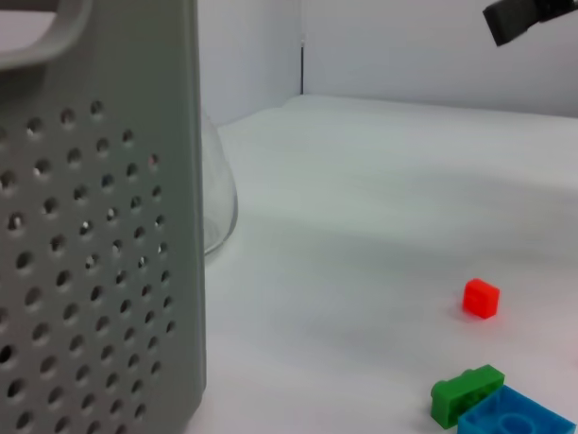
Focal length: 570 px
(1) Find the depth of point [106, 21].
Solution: roughly 14.8 cm
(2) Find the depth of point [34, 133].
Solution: roughly 13.5 cm
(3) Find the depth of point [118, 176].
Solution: roughly 16.4 cm
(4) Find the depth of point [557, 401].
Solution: roughly 25.2 cm
